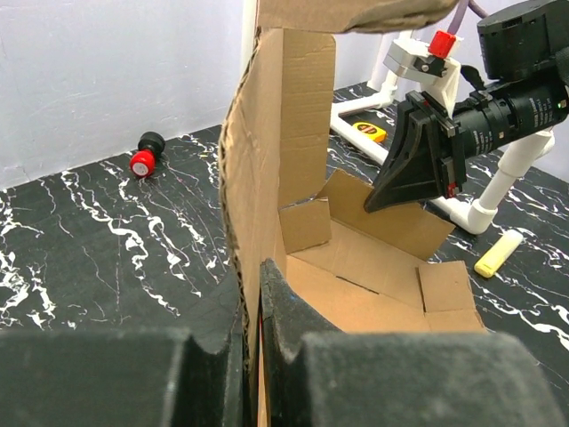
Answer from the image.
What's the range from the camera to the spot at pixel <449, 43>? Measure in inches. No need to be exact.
12 in

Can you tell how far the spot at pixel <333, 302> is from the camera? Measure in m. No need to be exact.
0.42 m

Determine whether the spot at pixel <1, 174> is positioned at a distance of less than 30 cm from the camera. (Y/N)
N

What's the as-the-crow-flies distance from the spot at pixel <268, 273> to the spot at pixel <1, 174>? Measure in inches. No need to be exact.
22 in

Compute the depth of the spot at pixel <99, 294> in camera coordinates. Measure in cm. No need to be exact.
42 cm

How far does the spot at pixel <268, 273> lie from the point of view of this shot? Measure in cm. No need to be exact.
12 cm

